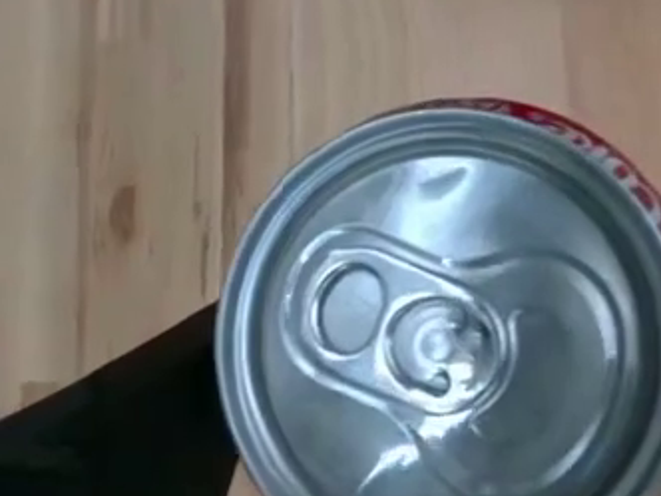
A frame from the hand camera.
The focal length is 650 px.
> Which sits closer to the camera, the red can seen at (464, 355) or the spot at (208, 82), in this frame? Don't guess: give "N/A" if it isn't shown.
the red can seen at (464, 355)
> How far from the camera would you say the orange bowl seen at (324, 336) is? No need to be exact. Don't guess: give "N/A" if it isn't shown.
N/A
